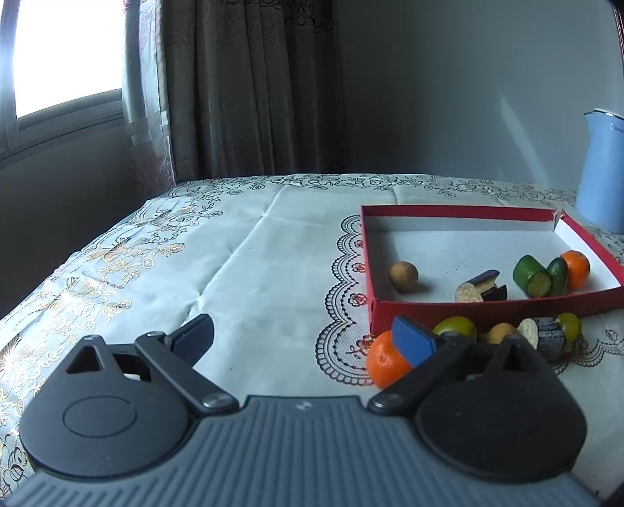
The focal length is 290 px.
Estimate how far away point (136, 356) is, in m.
0.082
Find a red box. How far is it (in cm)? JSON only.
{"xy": [468, 310], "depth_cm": 17.7}
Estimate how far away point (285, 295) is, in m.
0.260
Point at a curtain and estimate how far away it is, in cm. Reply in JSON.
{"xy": [242, 90], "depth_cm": 75.1}
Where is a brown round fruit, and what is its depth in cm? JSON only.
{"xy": [404, 276], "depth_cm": 24.0}
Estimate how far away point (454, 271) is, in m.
0.267
